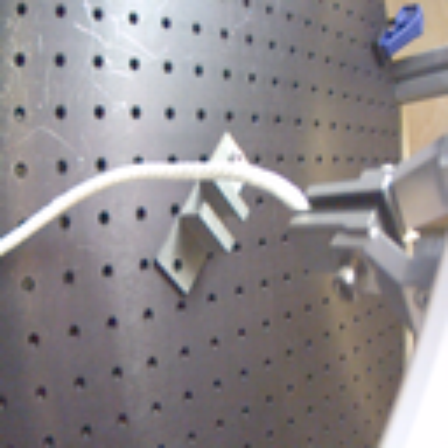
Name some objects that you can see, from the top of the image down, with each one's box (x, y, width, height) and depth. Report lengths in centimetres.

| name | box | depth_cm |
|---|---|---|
| blue clamp | [374, 4, 50, 59] | 38.3 |
| gray metal bracket | [154, 133, 94, 161] | 24.3 |

